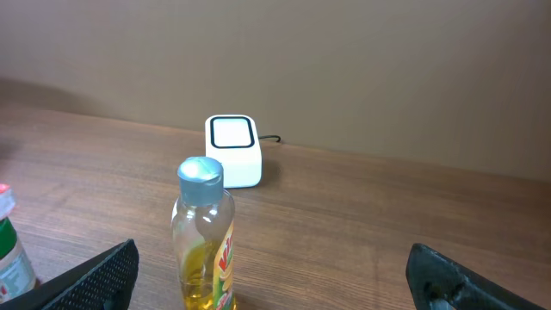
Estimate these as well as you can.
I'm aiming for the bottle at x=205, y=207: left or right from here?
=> That's left.
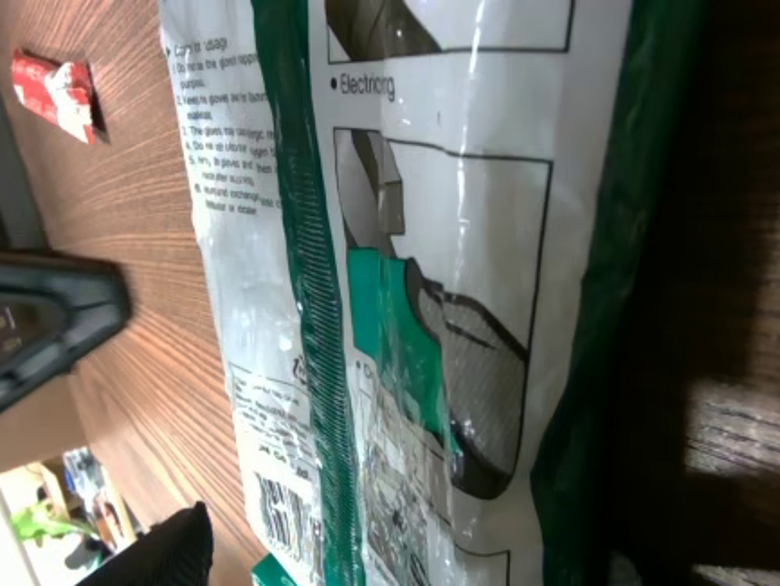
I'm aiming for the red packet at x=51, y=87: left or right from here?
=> That's left.
